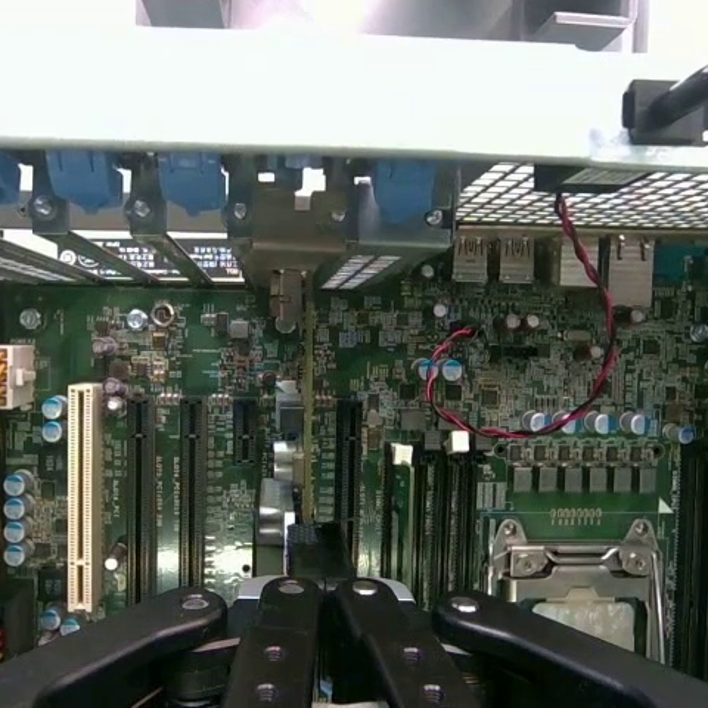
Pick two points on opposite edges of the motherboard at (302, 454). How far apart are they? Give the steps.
Actual size ≈ 27.3 cm
Edge pixels: (7, 445), (681, 466)
Size in the image = √((681 − 7)² + (466 − 445)²) = 674 px
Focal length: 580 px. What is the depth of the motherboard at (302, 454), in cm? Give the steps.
Distance from the camera = focal length × actual size ÷ size in the image = 580 × 27.3 ÷ 674 = 23.5 cm
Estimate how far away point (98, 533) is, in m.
0.223
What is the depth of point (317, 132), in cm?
8.0
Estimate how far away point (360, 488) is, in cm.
23.3
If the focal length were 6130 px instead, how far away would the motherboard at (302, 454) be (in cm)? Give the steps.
Distance from the camera = focal length × actual size ÷ size in the image = 6130 × 27.3 ÷ 674 = 248.3 cm
